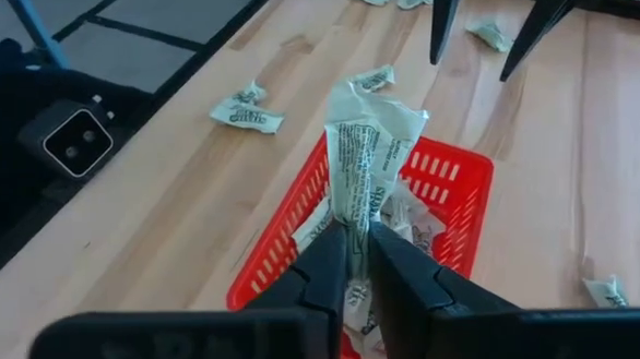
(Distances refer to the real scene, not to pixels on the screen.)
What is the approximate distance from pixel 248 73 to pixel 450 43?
8.86 inches

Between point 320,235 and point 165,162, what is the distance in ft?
0.83

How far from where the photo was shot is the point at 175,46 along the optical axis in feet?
5.80

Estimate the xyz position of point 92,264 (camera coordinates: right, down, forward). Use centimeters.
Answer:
(-16.4, 6.1, 25.9)

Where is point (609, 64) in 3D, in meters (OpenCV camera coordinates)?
(0.305, -0.120, 0.362)

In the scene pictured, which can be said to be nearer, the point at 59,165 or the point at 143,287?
the point at 143,287

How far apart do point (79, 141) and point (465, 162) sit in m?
0.29

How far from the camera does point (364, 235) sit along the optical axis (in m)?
0.10

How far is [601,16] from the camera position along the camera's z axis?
40.8 cm

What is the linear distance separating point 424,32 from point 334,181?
36.1 centimetres

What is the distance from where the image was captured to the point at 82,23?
1.93m

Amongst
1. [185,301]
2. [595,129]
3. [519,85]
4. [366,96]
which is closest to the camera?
[366,96]

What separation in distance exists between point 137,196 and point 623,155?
16.19 inches

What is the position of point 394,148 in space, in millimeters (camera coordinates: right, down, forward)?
(23, -9, 110)

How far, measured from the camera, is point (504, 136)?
0.31 metres

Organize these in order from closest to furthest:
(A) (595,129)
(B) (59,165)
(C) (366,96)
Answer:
(C) (366,96) → (B) (59,165) → (A) (595,129)

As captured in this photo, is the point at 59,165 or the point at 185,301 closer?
the point at 185,301

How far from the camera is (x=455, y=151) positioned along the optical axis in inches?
9.30

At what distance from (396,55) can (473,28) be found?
10.4 centimetres

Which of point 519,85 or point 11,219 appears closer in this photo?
point 11,219

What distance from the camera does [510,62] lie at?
0.19 m

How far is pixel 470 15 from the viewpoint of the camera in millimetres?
421

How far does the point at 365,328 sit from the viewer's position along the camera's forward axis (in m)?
0.21
